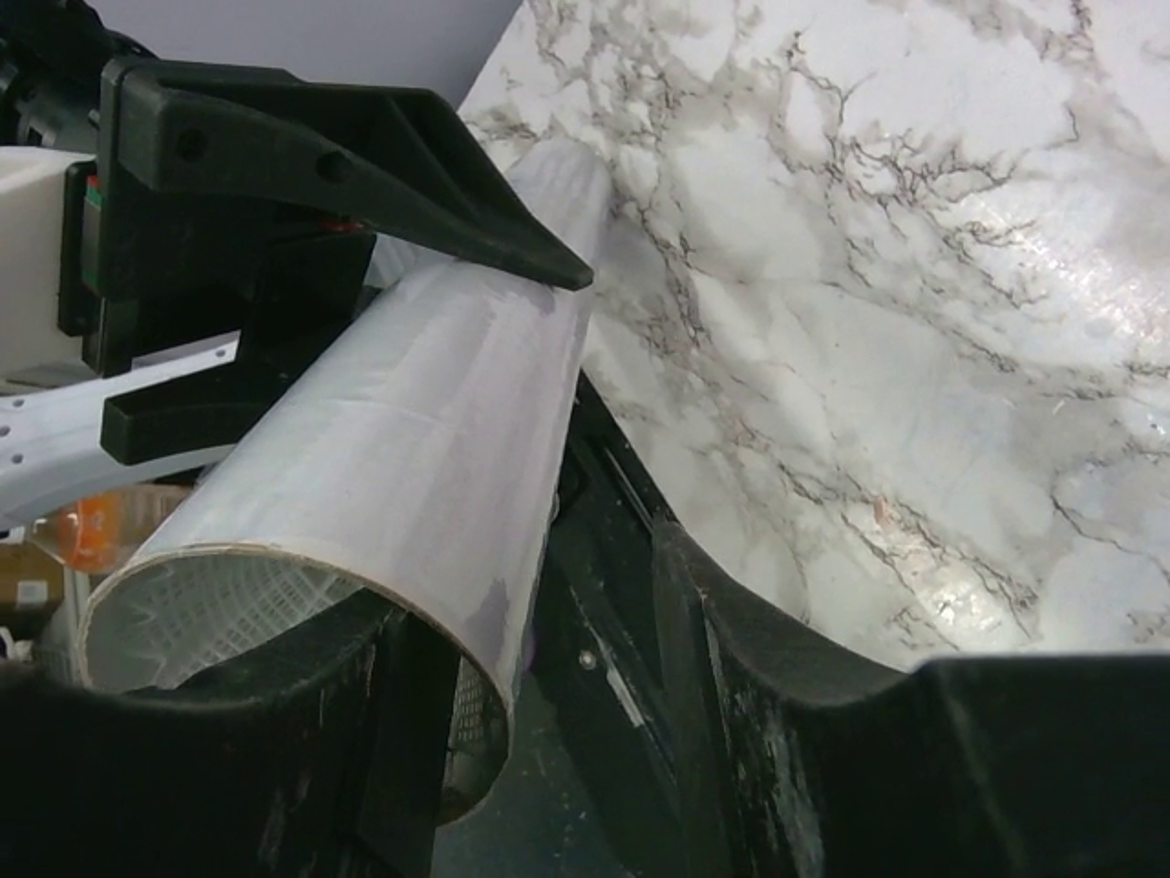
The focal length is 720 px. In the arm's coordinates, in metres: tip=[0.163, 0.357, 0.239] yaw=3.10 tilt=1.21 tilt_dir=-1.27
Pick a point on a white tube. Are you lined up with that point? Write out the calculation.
White tube: pixel (395, 476)
Spot straight below the gripper: (560, 537)
Gap right in the image: about 0.004 m
Gap up in the image: about 0.007 m
Image right, in the arm's axes = (cos(yaw), sin(yaw)) = (cos(3.10), sin(3.10)) = (-0.999, 0.042)
Image up, in the arm's axes = (-sin(yaw), cos(yaw)) = (-0.042, -0.999)
Move = gap right * image right + gap up * image up = 0.004 * (-0.999, 0.042) + 0.007 * (-0.042, -0.999) = (-0.004, -0.007) m
Goal = tip + move = (0.163, 0.357) + (-0.004, -0.007) = (0.159, 0.350) m
Length of the move = sqrt((-0.004)^2 + (-0.007)^2) = 0.008 m
Lined up (within 0.02 m)? 0.008 < 0.02, so yes
